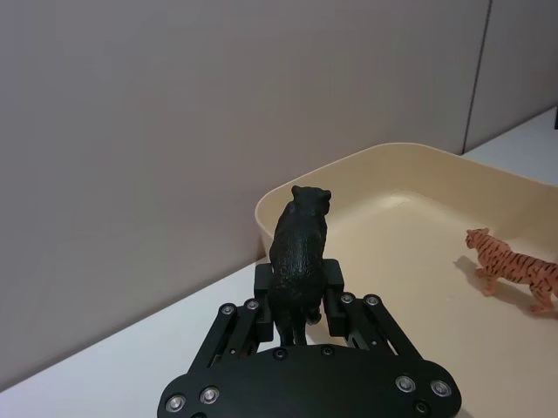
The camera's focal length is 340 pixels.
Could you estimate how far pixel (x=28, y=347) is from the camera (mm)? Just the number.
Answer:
282
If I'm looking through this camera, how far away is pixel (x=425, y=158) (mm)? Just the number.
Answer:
422
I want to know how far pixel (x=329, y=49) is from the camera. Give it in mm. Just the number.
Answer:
335
